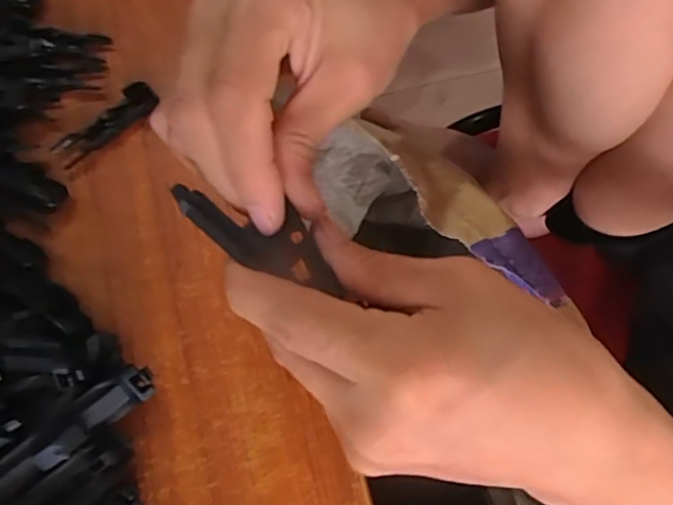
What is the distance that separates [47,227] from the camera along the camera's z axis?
0.27 m

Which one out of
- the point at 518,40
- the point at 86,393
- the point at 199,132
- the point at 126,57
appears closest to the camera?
the point at 199,132

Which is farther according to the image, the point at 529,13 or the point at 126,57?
the point at 126,57

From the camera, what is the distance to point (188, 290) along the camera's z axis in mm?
269

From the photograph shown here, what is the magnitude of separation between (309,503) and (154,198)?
158 mm

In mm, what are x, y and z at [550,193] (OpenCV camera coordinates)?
(150, -41, 403)

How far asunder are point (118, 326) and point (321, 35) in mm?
162

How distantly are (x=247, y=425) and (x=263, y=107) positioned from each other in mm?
146

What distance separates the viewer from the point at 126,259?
273mm

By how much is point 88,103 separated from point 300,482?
211mm

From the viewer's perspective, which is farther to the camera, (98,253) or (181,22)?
(181,22)

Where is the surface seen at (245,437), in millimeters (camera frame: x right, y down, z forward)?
(-40, 80, 251)

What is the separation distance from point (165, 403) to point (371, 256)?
129 millimetres

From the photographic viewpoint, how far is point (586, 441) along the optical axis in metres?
0.16

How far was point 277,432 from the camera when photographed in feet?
0.82

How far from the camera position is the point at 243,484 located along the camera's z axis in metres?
0.25

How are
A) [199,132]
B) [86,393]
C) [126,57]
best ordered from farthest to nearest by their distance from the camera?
[126,57]
[86,393]
[199,132]

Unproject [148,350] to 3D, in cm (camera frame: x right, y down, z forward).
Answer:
(-8.5, 4.4, 26.2)

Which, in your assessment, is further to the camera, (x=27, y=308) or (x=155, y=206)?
(x=155, y=206)

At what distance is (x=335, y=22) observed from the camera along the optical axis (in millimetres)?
181

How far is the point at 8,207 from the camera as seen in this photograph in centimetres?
26.9

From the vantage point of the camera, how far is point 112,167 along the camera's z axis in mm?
284

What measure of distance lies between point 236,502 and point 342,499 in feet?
0.15
